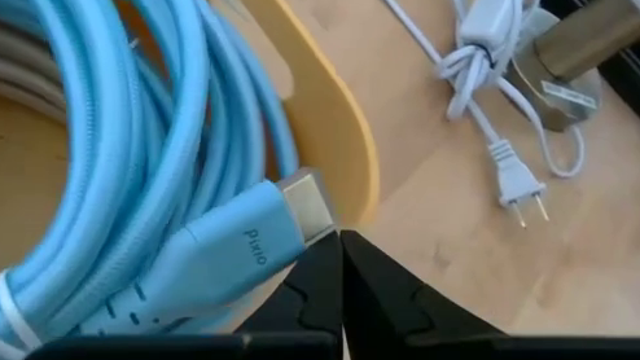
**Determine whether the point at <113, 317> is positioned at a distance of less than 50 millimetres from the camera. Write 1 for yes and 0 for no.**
0

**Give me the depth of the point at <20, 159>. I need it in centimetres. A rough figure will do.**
14 centimetres

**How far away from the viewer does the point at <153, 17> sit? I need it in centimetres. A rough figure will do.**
11 centimetres

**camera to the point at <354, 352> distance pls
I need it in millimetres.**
90 millimetres

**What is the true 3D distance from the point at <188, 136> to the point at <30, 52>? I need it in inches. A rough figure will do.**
3 inches

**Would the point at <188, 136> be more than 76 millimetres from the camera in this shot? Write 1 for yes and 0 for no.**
1

